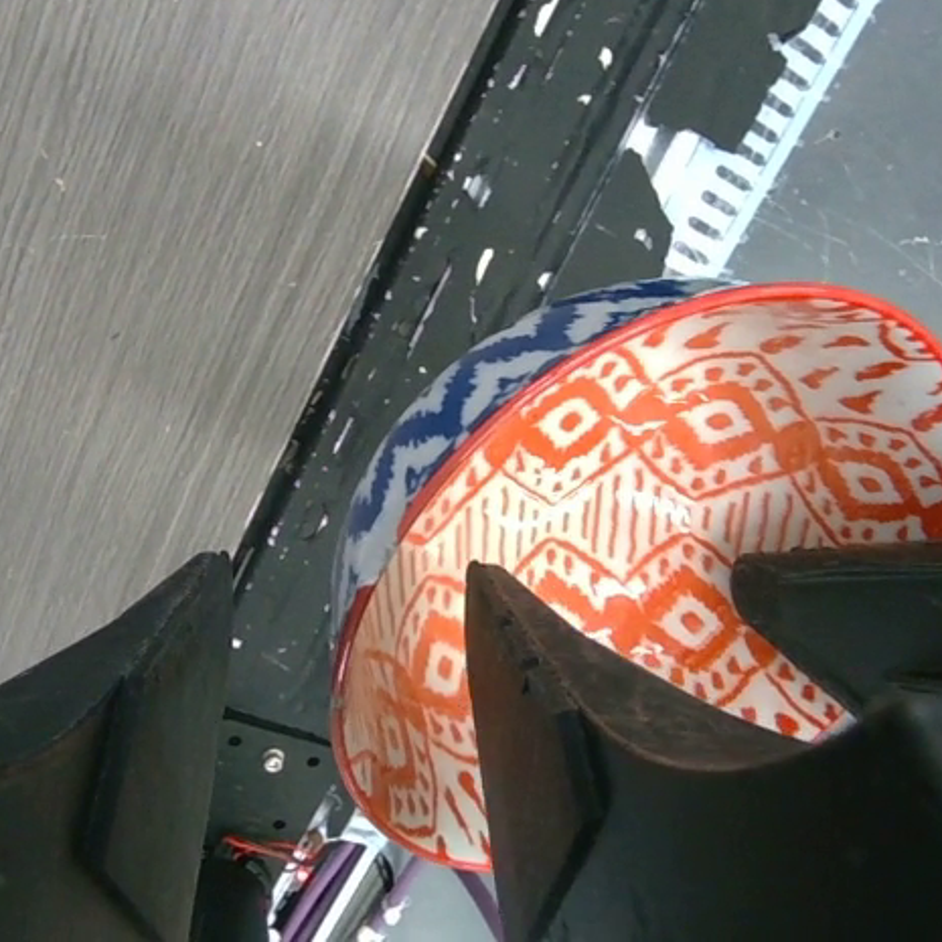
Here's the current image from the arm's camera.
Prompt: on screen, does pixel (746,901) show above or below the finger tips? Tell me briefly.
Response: Pixel (746,901) appears below the finger tips in the photo.

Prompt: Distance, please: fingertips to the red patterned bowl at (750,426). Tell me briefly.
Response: Measured from the fingertips, the red patterned bowl at (750,426) is 8.4 cm away.

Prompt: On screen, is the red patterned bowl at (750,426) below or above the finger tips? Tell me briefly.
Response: The red patterned bowl at (750,426) appears above the finger tips in the picture.

